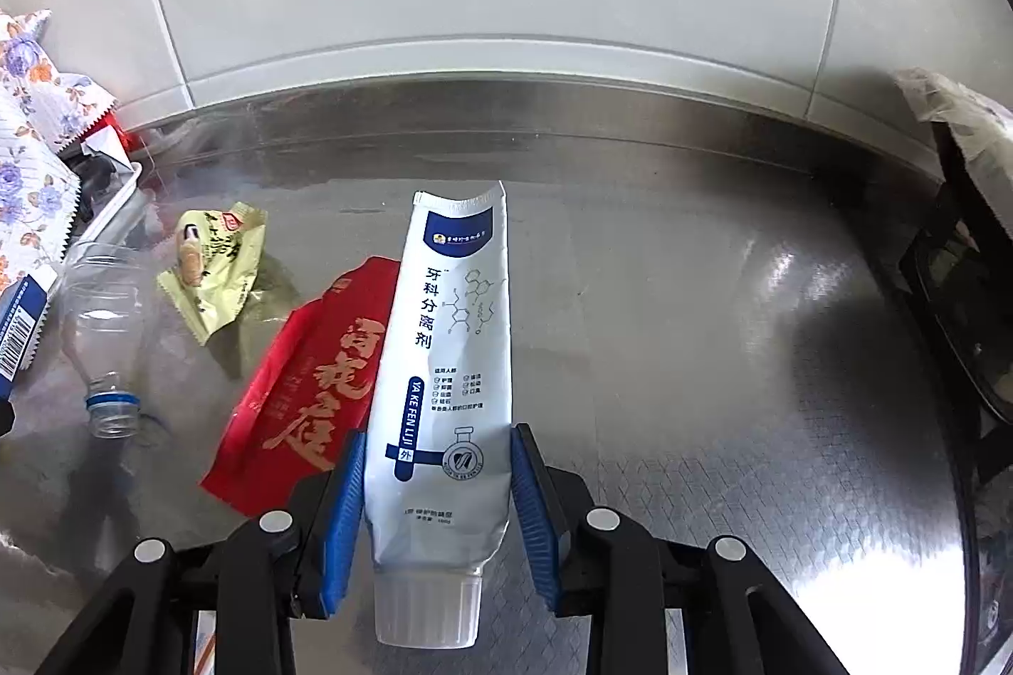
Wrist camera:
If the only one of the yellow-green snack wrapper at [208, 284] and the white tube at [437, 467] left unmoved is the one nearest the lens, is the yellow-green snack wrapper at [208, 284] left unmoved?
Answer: no
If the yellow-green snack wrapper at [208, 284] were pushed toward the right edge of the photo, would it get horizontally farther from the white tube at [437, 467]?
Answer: no
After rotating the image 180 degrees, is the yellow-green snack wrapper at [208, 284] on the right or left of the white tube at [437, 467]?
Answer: right
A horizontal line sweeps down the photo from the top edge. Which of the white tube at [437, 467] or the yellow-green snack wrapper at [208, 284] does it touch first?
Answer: the yellow-green snack wrapper
